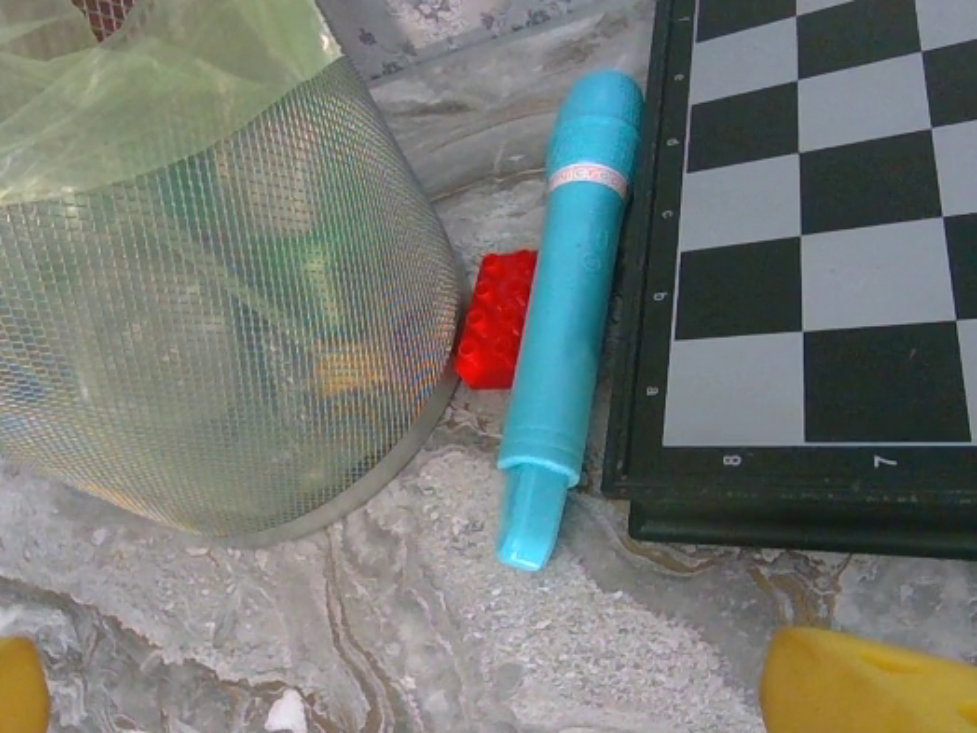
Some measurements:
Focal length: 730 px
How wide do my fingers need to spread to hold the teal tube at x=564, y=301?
31 mm
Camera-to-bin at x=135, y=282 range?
215 mm
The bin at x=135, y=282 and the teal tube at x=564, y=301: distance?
166 mm
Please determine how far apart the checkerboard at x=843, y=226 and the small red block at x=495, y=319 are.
137 mm
